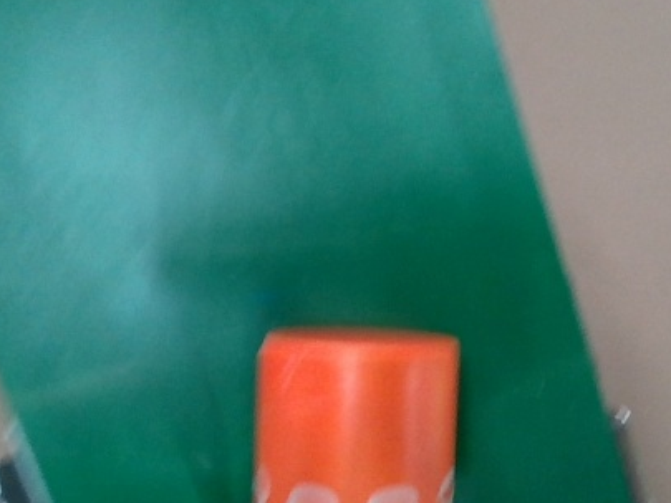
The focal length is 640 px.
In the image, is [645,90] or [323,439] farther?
[645,90]

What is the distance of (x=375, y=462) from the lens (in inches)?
4.88

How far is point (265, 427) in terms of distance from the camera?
0.14 m

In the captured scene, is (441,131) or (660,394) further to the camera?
(660,394)

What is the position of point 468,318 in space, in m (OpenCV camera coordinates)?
(0.036, 0.018, 0.171)

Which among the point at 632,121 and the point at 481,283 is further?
the point at 632,121

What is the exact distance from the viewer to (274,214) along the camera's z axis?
6.64 inches

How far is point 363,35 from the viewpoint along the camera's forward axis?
0.17 metres

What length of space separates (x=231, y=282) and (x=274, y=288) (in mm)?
11

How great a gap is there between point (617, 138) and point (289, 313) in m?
0.16

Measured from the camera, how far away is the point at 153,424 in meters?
0.17

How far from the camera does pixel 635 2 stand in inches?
9.89

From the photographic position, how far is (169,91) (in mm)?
167

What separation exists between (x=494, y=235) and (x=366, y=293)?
0.04m

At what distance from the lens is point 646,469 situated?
0.810 ft

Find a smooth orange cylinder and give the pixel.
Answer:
[358,464]

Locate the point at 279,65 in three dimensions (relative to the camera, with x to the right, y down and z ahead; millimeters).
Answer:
(-14, -47, 169)

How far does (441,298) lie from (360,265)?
0.93 inches
